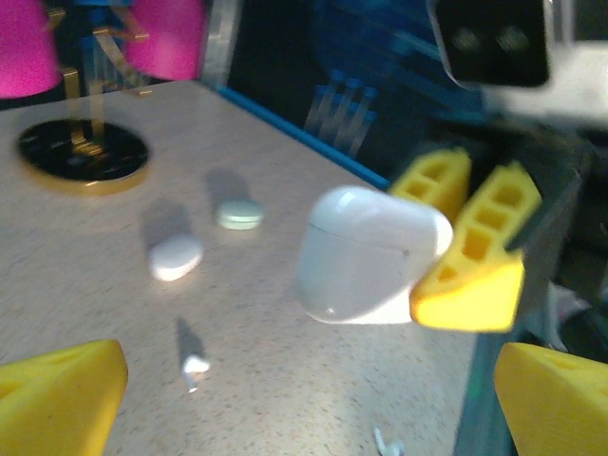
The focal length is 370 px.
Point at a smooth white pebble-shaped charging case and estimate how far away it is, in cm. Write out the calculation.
Position in the image: (174, 256)
Opposite edges: (150, 271), (201, 242)
Apparent span = √((201 - 150)² + (271 - 242)²) = 59 px
Actual span ≈ 6.1 cm
Distance = focal length × actual span / apparent span = 370 × 6.1 / 59 = 38.3 cm
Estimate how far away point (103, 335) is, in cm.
32.7
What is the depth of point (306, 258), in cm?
11.1
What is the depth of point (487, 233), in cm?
12.4
